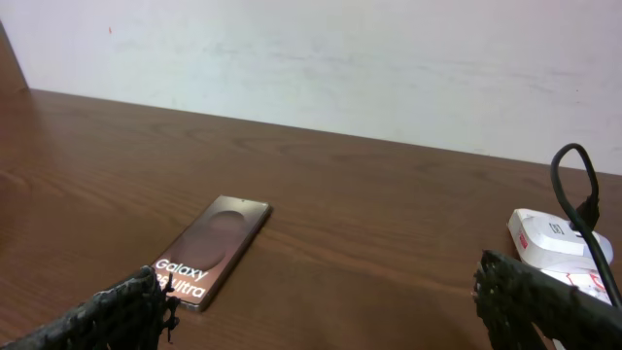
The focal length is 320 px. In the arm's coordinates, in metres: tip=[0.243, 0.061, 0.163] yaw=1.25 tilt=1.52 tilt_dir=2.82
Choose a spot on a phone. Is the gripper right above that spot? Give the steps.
Phone: at (201, 257)
Spot straight below the gripper: below the image
Offset right in the image ≈ -0.107 m
Offset up in the image ≈ 0.185 m
Image right, in the arm's axes = (cos(yaw), sin(yaw)) = (cos(1.25), sin(1.25)) = (0.315, 0.949)
Image up, in the arm's axes = (-sin(yaw), cos(yaw)) = (-0.949, 0.315)
Move = offset right · image right + offset up · image up = -0.107 · (0.315, 0.949) + 0.185 · (-0.949, 0.315) = (-0.209, -0.043) m
Goal = tip + move = (0.243, 0.061) + (-0.209, -0.043) = (0.034, 0.018) m
Length of the move = √((-0.209)² + (-0.043)²) = 0.213 m
Lined up (within 0.02 m)? 0.213 ≥ 0.02, so no
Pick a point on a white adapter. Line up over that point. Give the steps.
White adapter: at (551, 247)
Spot straight below the gripper: below the image
Offset right in the image ≈ 0.228 m
Offset up in the image ≈ 0.156 m
Image right, in the arm's axes = (cos(yaw), sin(yaw)) = (cos(1.25), sin(1.25)) = (0.315, 0.949)
Image up, in the arm's axes = (-sin(yaw), cos(yaw)) = (-0.949, 0.315)
Move = offset right · image right + offset up · image up = 0.228 · (0.315, 0.949) + 0.156 · (-0.949, 0.315) = (-0.076, 0.266) m
Goal = tip + move = (0.243, 0.061) + (-0.076, 0.266) = (0.167, 0.327) m
Length of the move = √((-0.076)² + 0.266²) = 0.277 m
Lined up before moving (within 0.02 m)? 0.277 ≥ 0.02, so no
